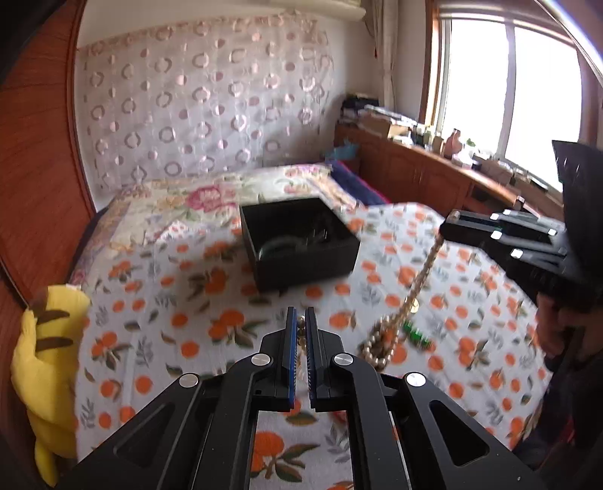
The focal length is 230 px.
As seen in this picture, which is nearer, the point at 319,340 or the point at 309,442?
the point at 319,340

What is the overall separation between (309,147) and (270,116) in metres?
0.51

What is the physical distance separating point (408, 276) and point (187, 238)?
1.141ft

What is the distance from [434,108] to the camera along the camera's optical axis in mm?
1488

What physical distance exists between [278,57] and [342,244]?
6.906 feet

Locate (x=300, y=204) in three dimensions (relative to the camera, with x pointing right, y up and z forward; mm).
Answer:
(-2, 80, 353)

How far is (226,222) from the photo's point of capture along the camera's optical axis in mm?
897

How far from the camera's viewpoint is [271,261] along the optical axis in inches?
9.56

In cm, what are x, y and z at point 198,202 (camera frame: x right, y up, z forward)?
(-50.3, 26.6, 103.5)

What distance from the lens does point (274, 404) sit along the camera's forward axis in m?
0.07

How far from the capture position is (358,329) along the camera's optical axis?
0.24 metres

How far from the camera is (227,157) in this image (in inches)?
74.88

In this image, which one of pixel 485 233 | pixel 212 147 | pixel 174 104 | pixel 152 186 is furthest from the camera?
pixel 212 147

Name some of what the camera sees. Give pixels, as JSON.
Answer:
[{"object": "necklace", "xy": [418, 287]}]

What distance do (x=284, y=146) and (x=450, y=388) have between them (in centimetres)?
221.9

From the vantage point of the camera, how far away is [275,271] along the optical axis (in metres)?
0.25

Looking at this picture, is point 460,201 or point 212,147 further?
point 212,147

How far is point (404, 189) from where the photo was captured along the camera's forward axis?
1.56 metres
